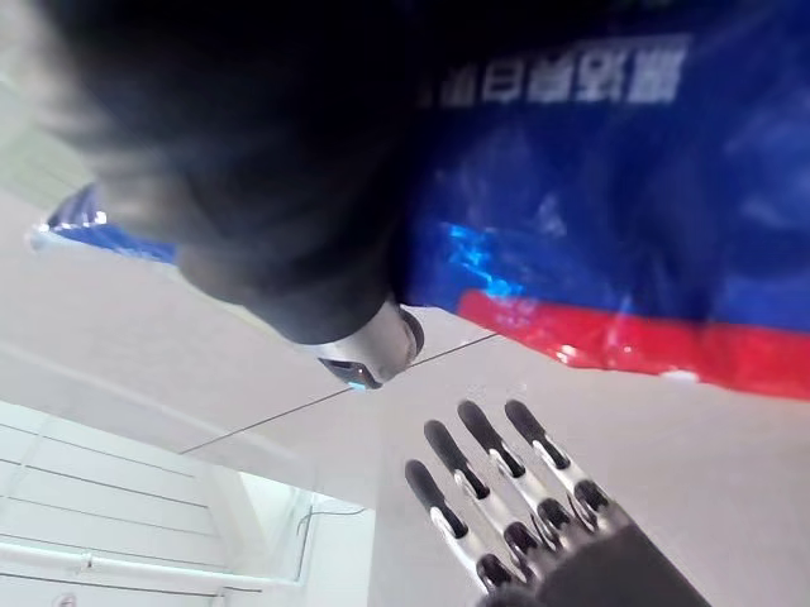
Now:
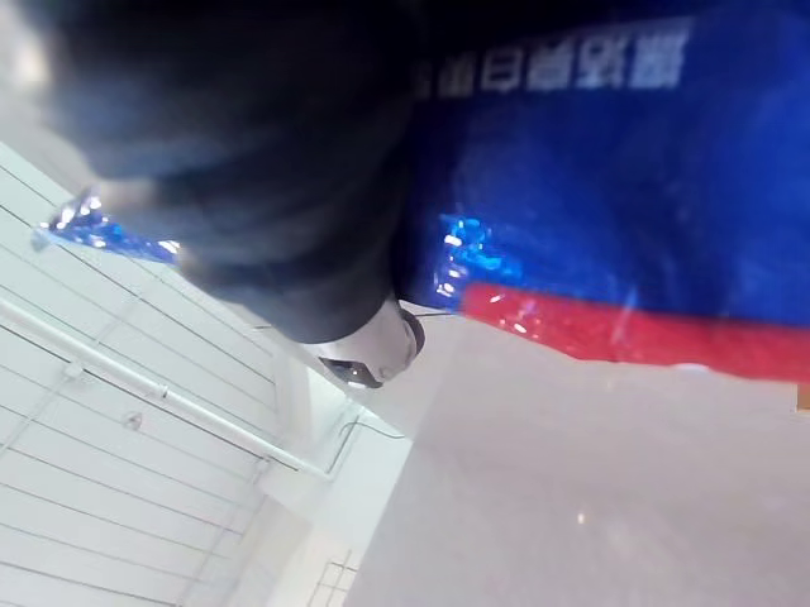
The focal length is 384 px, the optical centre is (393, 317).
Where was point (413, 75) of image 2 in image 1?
on the gripper
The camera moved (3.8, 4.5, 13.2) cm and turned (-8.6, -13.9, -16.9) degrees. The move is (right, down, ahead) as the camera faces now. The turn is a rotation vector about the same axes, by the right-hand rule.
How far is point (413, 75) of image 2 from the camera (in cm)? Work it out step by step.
Match in image 1: it moves with the camera, so can't triangulate
Depth by eye ≈ 6.2 cm
